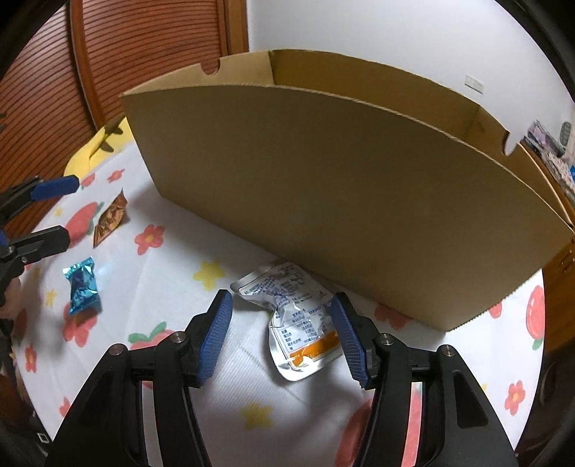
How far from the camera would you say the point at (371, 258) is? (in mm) I'd say 115 mm.
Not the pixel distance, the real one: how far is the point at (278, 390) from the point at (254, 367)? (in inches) It's about 0.8 in.
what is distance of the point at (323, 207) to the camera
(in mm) Close to 106 mm.
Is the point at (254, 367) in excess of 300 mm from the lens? no
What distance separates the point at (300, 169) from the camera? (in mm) Maybe 96 mm.
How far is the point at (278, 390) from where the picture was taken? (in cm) I'd say 11.1 cm.
